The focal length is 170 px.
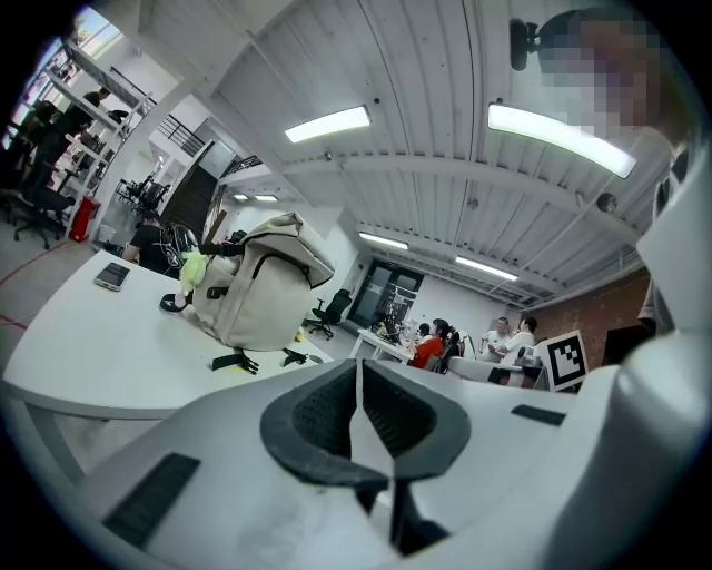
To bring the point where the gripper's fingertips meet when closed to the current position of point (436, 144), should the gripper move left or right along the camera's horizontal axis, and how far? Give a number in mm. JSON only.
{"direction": "right", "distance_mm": 867}

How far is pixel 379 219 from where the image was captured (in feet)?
12.217

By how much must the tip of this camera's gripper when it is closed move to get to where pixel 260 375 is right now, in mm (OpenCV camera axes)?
(-233, 170, 218)

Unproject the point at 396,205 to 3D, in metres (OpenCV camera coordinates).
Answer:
(0.716, -1.384, 2.931)

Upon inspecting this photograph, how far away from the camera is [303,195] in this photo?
377.9 cm

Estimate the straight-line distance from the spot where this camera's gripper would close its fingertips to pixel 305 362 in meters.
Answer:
0.468

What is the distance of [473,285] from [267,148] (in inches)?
228.01

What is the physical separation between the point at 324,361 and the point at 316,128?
7.121ft

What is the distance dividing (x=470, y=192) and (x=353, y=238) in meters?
2.997

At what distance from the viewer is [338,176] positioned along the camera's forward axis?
9.145 ft

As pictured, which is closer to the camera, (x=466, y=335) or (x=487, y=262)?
(x=466, y=335)

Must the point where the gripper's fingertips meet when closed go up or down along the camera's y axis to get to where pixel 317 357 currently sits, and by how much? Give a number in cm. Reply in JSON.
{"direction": "down", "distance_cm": 23.7}

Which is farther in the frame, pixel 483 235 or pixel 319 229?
pixel 319 229

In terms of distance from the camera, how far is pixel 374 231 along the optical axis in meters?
4.124

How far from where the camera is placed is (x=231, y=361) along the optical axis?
296 millimetres

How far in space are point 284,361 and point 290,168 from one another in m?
3.651

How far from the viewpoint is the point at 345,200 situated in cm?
354.2

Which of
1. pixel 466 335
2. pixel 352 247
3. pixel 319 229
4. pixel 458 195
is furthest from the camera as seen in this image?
pixel 352 247

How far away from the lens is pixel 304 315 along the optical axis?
55.2 cm

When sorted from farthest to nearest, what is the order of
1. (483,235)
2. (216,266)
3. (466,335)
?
(483,235) → (466,335) → (216,266)

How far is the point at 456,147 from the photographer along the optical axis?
138.4 centimetres

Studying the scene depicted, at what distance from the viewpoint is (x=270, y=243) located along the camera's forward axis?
0.388 meters

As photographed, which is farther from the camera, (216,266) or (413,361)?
(413,361)

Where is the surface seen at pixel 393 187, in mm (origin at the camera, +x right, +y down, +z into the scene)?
(575, -1506, 2513)

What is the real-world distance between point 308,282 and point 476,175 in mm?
2055

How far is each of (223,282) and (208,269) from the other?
0.050 m

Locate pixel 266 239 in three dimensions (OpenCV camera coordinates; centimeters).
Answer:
(-22.4, -9.8, 37.7)
